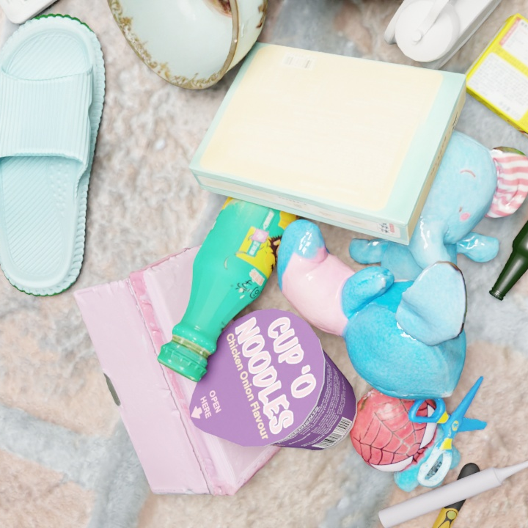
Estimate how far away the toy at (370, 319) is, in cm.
57.1
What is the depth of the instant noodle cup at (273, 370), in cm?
62.5
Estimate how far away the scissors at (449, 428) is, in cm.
64.5
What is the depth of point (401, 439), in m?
0.635
